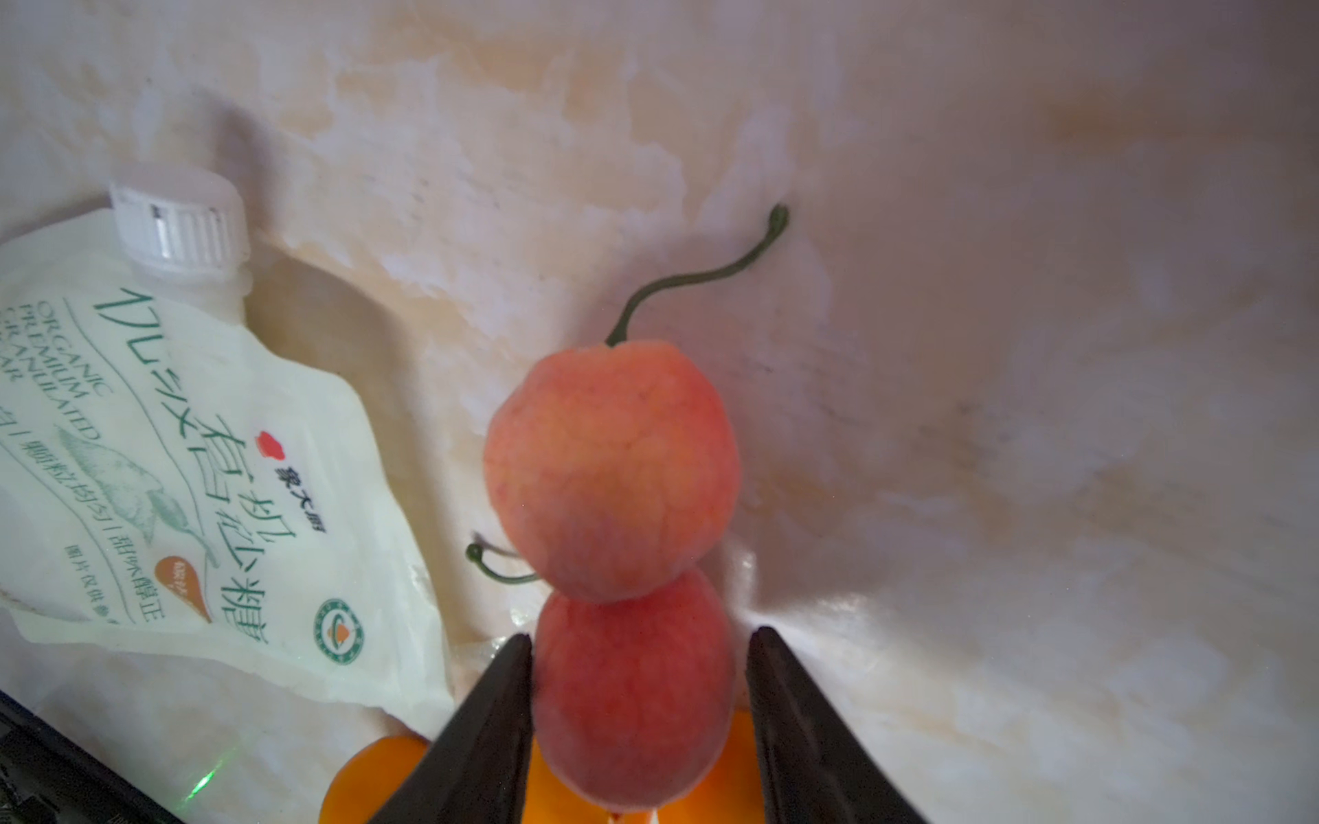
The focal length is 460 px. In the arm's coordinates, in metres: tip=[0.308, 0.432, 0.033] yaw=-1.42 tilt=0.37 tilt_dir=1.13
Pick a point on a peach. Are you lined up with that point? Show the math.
Peach: at (634, 676)
Where the gripper would land: (636, 655)
Gap right in the image ≈ 0.004 m
Gap up in the image ≈ 0.009 m, after correcting for the viewing angle (in raw pixels, the point is below the landing spot)
Image right, in the arm's axes = (cos(yaw), sin(yaw)) = (cos(-1.42), sin(-1.42)) = (0.150, -0.989)
Image up, in the arm's axes = (-sin(yaw), cos(yaw)) = (0.989, 0.150)
Move = gap right × image right + gap up × image up = 0.004 × (0.150, -0.989) + 0.009 × (0.989, 0.150) = (0.010, -0.003) m
New position = tip + move = (0.308, 0.432) + (0.010, -0.003) = (0.318, 0.429) m
Distance to move = √(0.010² + (-0.003)²) = 0.010 m
Lined up (within 0.02 m)? 0.010 < 0.02, so yes
